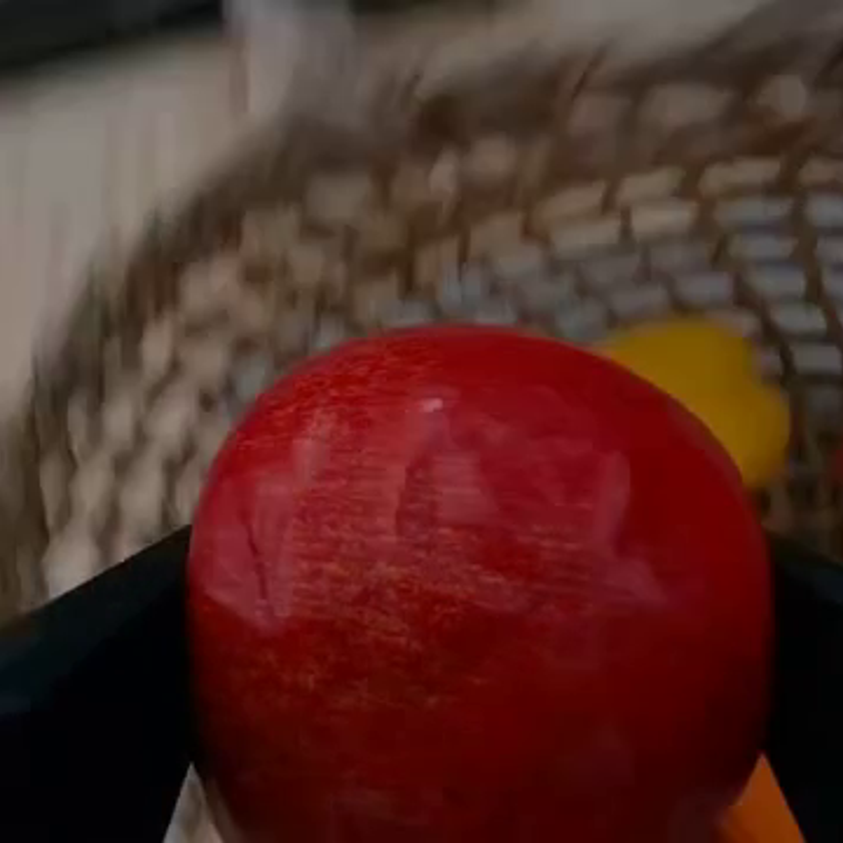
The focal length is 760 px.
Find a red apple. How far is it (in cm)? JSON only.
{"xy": [476, 584], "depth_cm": 8.0}
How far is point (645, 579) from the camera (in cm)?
8.1
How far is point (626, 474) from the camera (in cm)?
8.5
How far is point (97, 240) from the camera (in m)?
0.409
